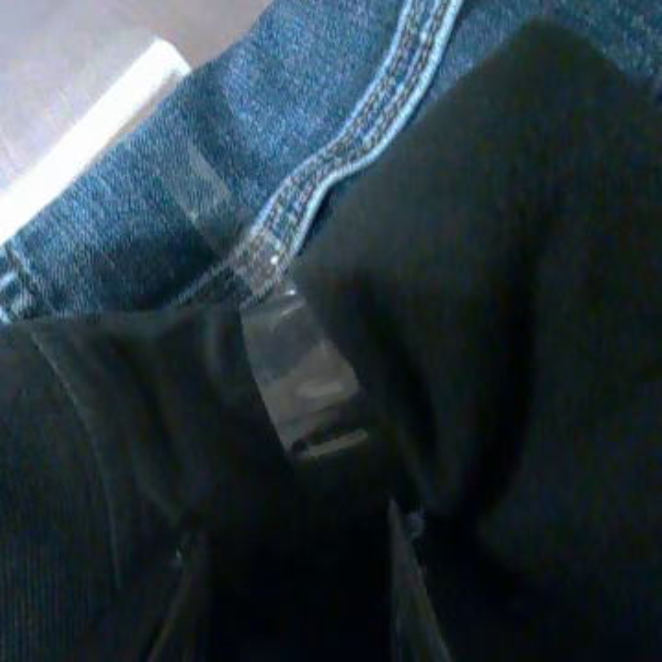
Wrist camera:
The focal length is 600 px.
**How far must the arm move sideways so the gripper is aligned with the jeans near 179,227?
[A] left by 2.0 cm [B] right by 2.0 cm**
A

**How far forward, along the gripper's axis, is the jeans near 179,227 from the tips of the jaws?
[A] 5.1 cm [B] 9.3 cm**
A

